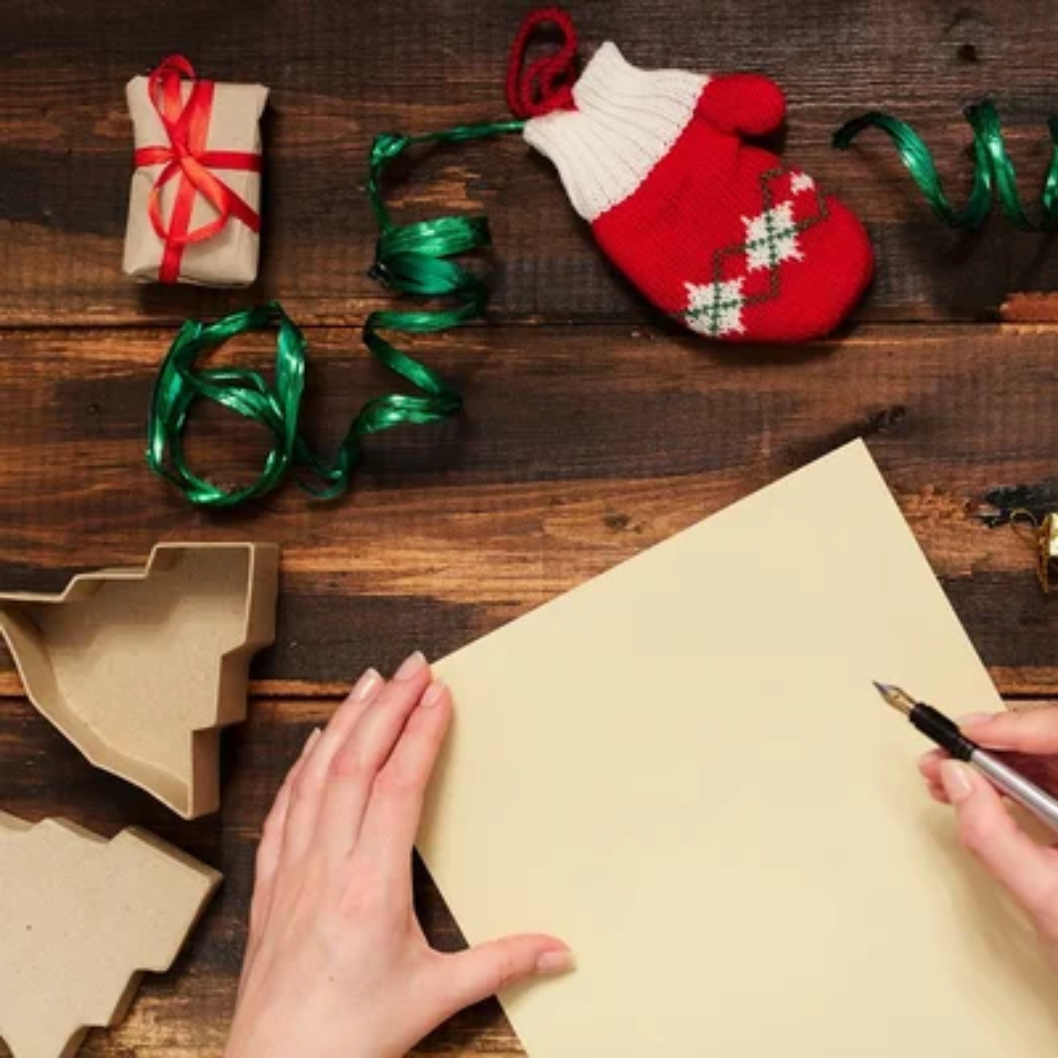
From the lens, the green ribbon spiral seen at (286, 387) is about 34.8 inches away.
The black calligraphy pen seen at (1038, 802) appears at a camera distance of 31.7 inches.
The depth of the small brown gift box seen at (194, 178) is 34.4 inches.
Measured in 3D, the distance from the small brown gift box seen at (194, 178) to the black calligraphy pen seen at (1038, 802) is 16.6 inches.
